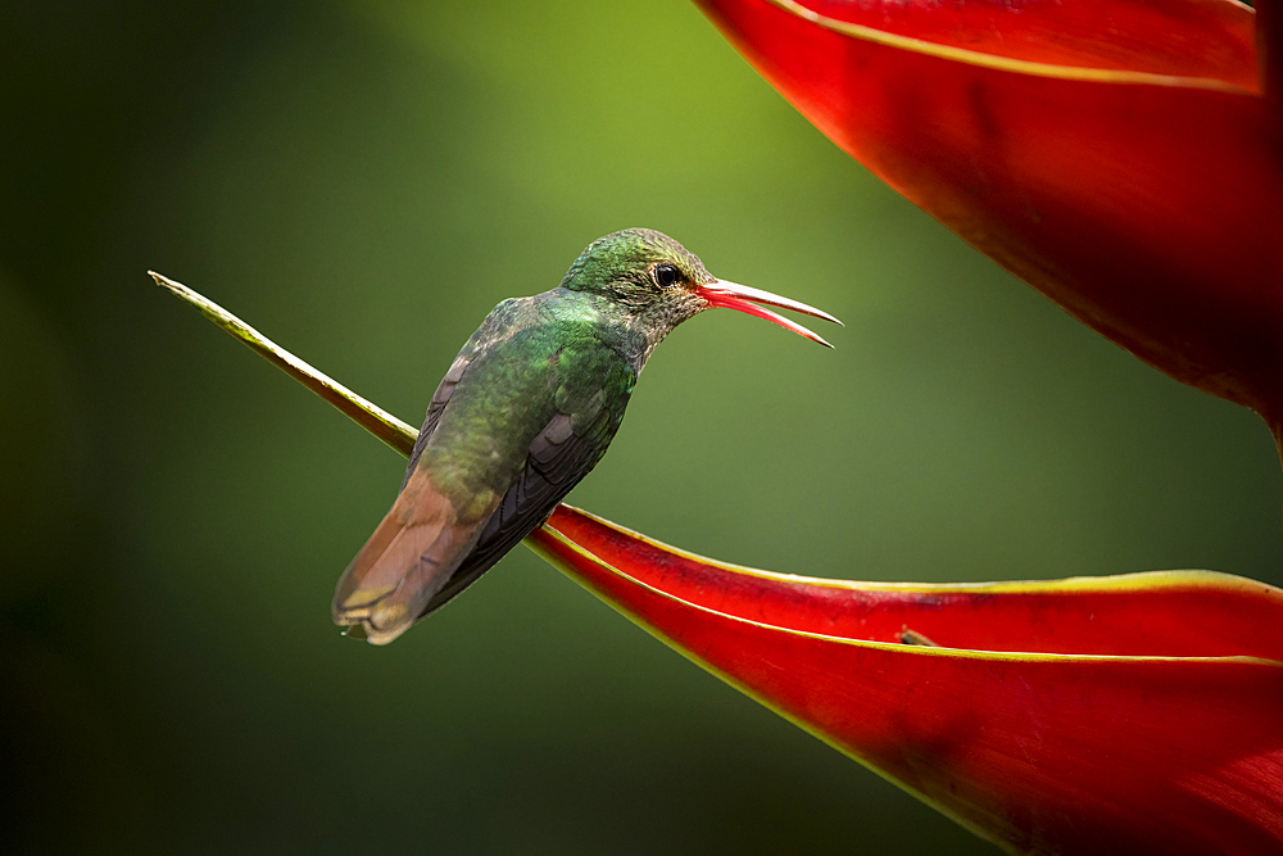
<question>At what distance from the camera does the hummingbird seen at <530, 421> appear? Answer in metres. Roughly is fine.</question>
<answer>About 0.22 m</answer>
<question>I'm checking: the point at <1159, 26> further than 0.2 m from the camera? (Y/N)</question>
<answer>N</answer>
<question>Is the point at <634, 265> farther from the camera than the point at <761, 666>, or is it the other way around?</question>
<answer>The point at <634, 265></answer>
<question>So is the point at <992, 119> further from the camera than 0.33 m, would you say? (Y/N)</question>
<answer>N</answer>
